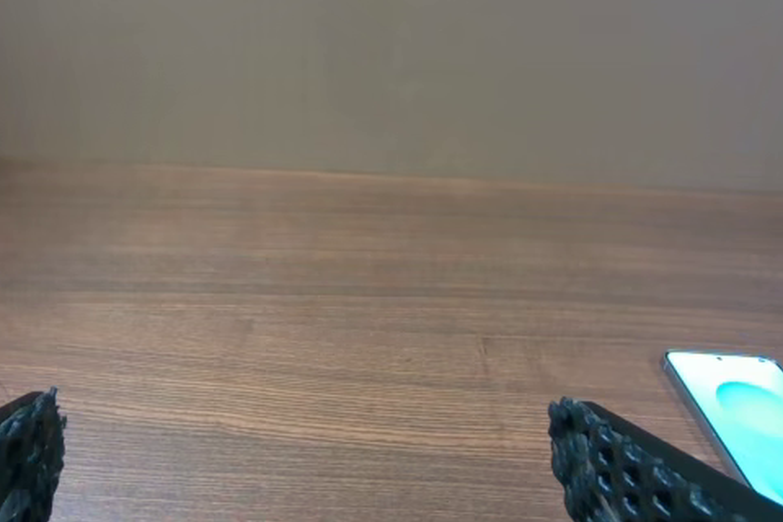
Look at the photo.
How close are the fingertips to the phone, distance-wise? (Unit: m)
0.340
